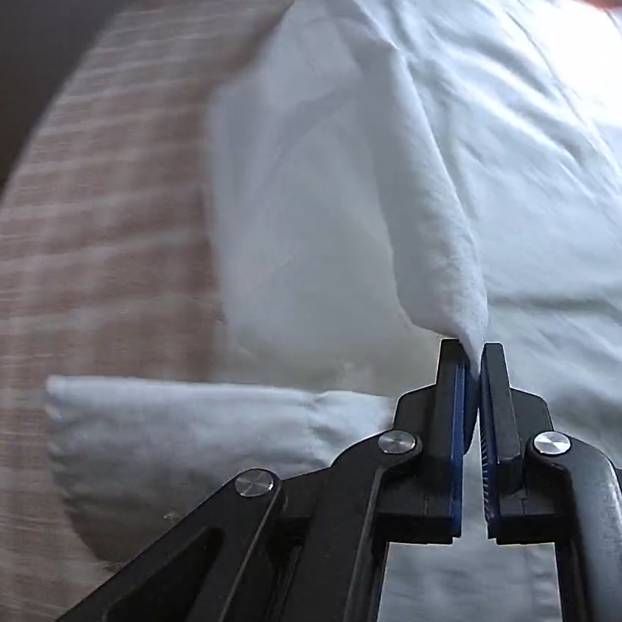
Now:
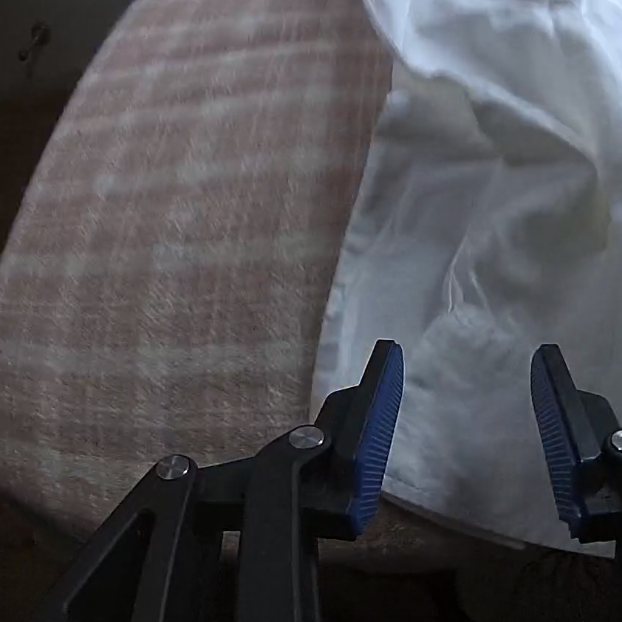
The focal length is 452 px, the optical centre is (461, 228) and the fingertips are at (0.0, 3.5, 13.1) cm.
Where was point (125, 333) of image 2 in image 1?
[50, 457]
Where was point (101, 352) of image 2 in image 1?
[34, 473]
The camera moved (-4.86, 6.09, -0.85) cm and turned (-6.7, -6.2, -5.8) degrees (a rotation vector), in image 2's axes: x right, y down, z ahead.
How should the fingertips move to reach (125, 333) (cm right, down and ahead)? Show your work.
Same point in image 1: (50, 457)
Lens distortion: too large to triangulate
Depth by eye: about 12.9 cm
Right of the camera: about -12.4 cm
Down from the camera: about 3.9 cm
Offset = (right, down, depth) - fingertips = (-12.4, 3.9, 12.9) - (0.0, 3.5, 13.1) = (-12.4, 0.4, -0.2) cm
Would closing now pinch that exact spot? no
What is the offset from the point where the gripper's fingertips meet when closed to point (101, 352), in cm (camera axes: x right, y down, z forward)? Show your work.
Same point in image 1: (34, 473)
Lens distortion: too large to triangulate
Depth by eye: about 12.3 cm
Right of the camera: about -13.3 cm
Down from the camera: about 4.6 cm
Offset = (right, down, depth) - fingertips = (-13.3, 4.6, 12.3) - (0.0, 3.5, 13.1) = (-13.3, 1.1, -0.8) cm
Would closing now pinch that exact spot? no
